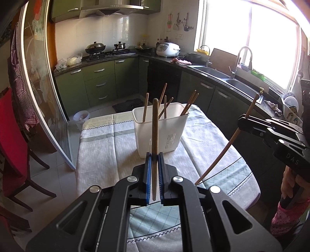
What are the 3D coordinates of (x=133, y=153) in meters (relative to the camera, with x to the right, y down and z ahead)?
(-0.068, 0.089, 0.390)

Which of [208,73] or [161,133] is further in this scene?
[208,73]

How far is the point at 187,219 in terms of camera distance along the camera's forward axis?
0.145 ft

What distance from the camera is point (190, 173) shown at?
0.342m

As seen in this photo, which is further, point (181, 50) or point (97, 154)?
point (181, 50)

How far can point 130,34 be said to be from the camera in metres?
1.700

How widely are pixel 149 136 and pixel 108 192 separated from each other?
239 mm

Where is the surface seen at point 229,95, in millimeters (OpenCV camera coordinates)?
(592, -244, 776)

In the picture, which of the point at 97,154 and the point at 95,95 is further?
the point at 95,95

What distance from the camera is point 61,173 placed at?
92.1 centimetres

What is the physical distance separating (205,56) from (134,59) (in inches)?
40.96

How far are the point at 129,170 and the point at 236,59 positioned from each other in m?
1.475

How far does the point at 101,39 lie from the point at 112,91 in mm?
1009

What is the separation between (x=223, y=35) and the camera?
1.007 meters

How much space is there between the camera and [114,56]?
4.595 ft

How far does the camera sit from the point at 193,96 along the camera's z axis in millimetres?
288

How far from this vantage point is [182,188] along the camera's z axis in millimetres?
69
